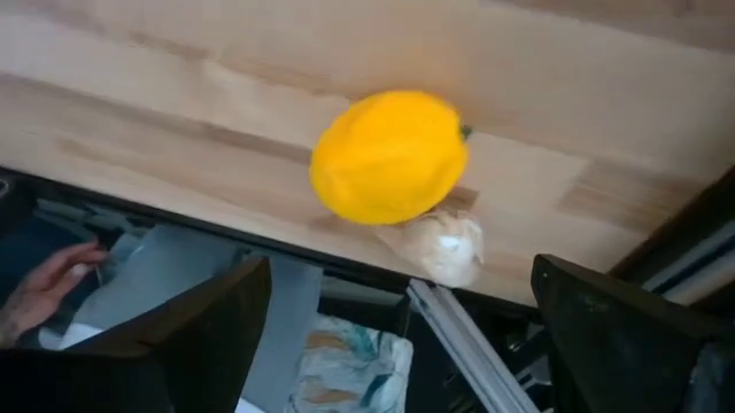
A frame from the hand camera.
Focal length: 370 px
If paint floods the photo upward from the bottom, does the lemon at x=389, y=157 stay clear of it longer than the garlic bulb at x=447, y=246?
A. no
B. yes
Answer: B. yes
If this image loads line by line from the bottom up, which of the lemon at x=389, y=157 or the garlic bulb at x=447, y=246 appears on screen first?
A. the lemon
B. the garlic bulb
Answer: B. the garlic bulb
